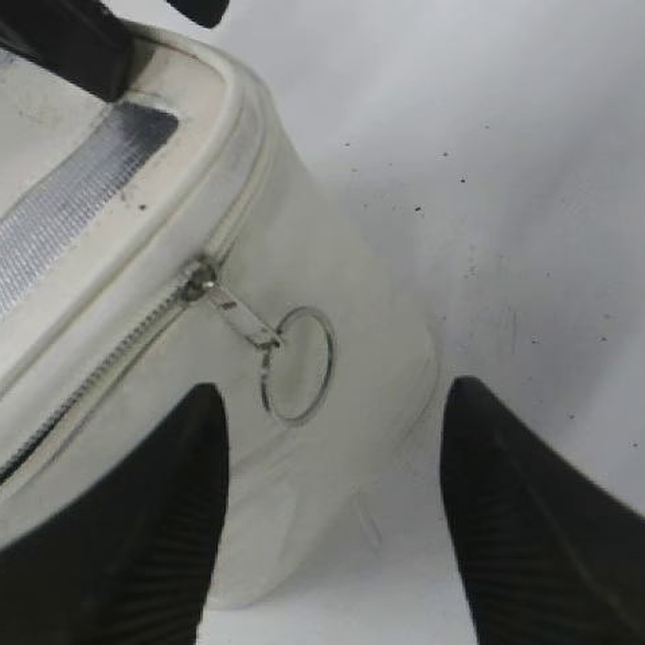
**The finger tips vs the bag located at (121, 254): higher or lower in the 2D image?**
lower

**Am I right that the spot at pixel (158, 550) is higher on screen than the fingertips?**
no

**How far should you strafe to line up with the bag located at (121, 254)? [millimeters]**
left 41 mm

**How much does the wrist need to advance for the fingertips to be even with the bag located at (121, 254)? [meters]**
0.022 m

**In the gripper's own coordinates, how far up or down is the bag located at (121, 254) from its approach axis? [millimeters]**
up 28 mm

